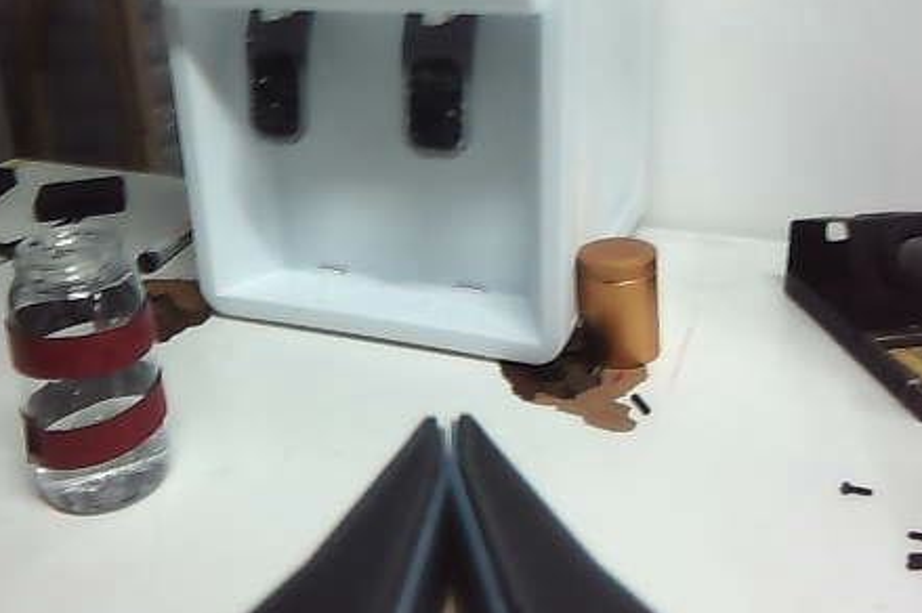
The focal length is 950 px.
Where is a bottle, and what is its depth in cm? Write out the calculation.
Pixel: (78, 313)
Endpoints: (64, 225), (109, 509)
Span in the image = √((109 - 64)² + (509 - 225)²) = 288 px
Real span ≈ 13.8 cm
Distance from the camera = focal length × real span / span in the image = 950 × 13.8 / 288 = 45.5 cm
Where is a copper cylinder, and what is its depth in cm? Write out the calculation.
Pixel: (616, 267)
Endpoints: (618, 238), (618, 366)
Span in the image = 366 - 238 = 128 px
Real span ≈ 7.7 cm
Distance from the camera = focal length × real span / span in the image = 950 × 7.7 / 128 = 57.1 cm
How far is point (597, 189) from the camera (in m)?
0.605
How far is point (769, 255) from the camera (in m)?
0.717
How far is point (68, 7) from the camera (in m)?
2.232
